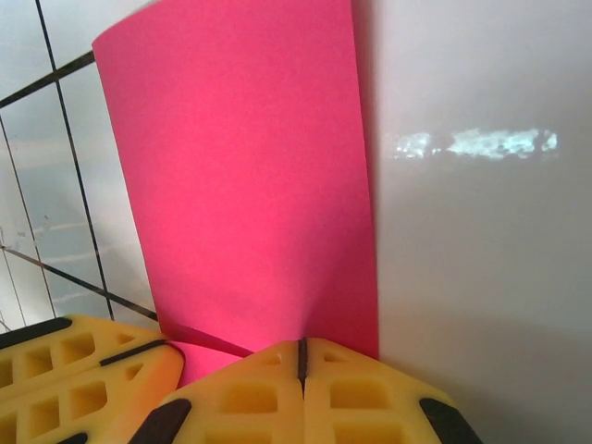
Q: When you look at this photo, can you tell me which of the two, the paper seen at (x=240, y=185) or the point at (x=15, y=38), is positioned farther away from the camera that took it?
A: The point at (x=15, y=38)
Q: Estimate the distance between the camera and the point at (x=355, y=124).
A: 7.0 centimeters
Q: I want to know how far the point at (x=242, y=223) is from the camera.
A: 9.8 centimeters
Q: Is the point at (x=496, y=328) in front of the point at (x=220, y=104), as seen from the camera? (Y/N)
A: Y
